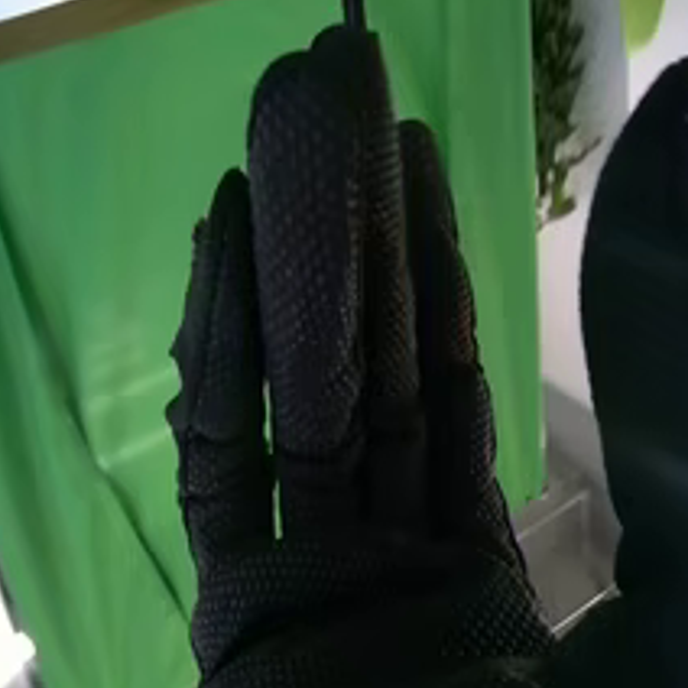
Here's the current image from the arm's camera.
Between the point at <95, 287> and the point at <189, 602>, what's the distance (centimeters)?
67.3 cm
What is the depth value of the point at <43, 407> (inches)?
43.3 in
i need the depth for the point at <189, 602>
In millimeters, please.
1307 mm
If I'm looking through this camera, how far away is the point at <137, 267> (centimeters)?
112.8 cm
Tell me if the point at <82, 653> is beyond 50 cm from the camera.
yep
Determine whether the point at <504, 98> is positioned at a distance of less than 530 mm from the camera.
nope
